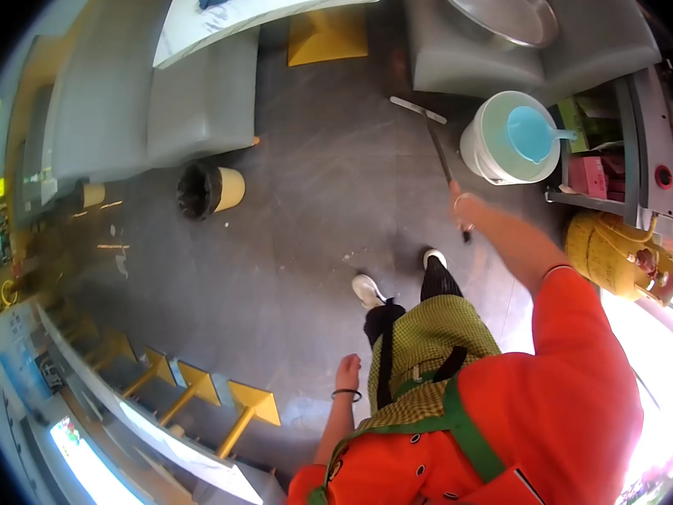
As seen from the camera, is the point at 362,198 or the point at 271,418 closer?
the point at 362,198

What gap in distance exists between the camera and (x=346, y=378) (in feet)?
1.737

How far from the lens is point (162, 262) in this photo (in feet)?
4.906

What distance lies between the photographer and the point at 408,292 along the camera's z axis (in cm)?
114.3

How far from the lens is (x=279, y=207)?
3.975 feet

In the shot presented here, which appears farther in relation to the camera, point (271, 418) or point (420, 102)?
point (271, 418)

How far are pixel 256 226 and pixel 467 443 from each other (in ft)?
4.168

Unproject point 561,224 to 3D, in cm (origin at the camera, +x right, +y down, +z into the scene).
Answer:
(102.7, -13.9, 84.0)

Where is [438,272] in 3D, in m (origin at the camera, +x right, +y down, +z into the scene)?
(0.358, 0.070, 0.853)

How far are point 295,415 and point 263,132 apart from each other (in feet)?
5.768

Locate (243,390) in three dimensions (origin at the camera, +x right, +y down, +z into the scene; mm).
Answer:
(-667, 956, 1539)

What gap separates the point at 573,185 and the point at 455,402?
1.081 metres

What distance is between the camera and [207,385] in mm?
1600

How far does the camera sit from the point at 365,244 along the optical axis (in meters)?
1.145

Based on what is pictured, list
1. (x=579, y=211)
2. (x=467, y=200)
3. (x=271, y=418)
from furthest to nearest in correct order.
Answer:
(x=271, y=418)
(x=579, y=211)
(x=467, y=200)

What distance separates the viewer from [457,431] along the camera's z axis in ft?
0.548

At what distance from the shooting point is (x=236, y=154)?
1158 millimetres

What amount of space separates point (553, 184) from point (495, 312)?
0.669 meters

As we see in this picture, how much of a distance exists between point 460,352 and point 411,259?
2.333ft

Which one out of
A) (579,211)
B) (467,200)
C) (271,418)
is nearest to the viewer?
(467,200)

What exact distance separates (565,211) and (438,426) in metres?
1.201

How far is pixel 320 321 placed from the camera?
131.0cm
